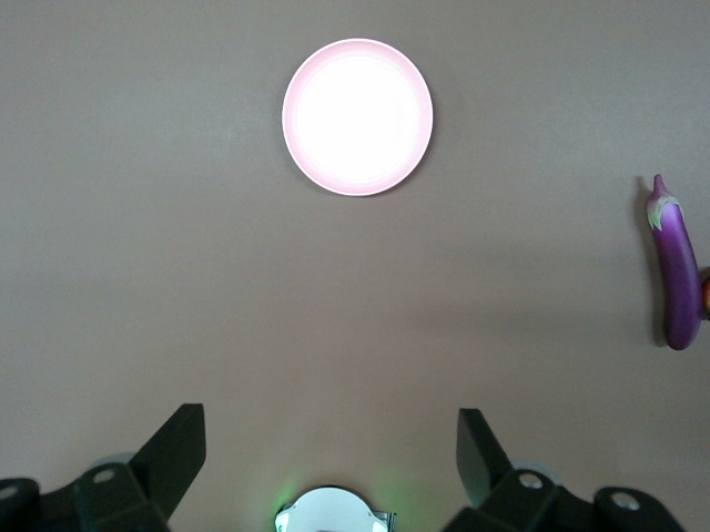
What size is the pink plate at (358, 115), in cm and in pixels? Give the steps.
True size ≈ 19.6 cm
Edges: (303, 171), (410, 63)
Size in pixels = √((410 - 303)² + (171 - 63)²) = 152 px
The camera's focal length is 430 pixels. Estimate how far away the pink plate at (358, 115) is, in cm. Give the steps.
Depth = focal length × true size / size in pixels = 430 × 19.6 / 152 = 55.4 cm
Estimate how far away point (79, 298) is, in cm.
66.5
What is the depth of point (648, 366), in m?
0.638
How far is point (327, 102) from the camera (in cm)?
57.9
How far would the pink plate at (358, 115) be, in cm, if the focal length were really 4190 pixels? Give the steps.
Depth = focal length × true size / size in pixels = 4190 × 19.6 / 152 = 540.3 cm
